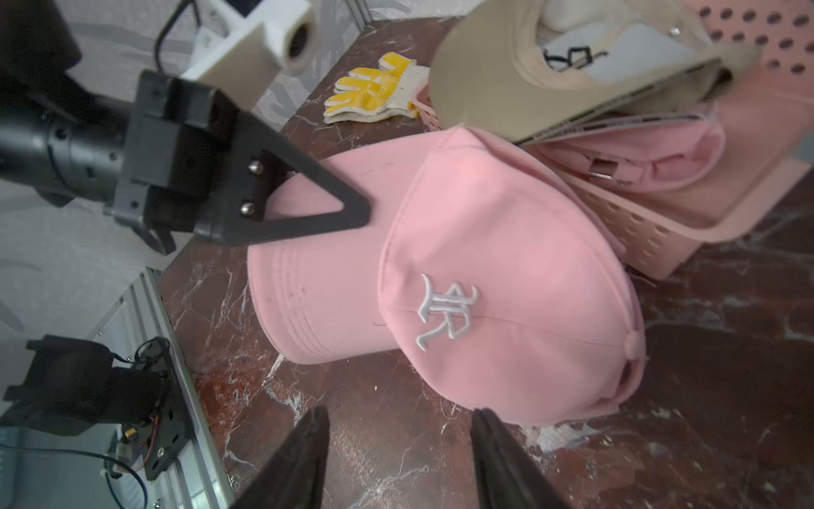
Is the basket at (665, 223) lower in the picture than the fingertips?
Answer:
no
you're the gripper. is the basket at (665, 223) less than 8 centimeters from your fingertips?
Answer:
no
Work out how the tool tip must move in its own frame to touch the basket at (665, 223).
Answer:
15.8 centimeters to the right, 2.8 centimeters up and 9.9 centimeters forward
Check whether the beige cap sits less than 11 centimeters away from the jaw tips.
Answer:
no
